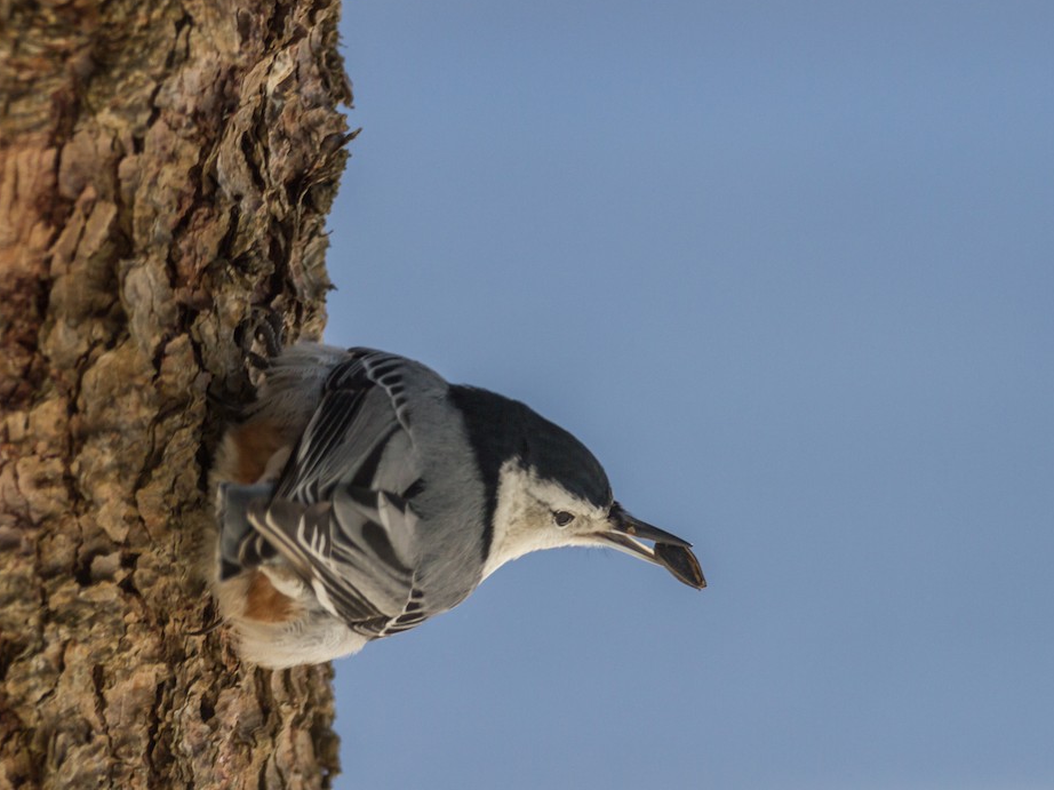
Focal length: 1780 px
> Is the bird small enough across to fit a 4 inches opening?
Yes.
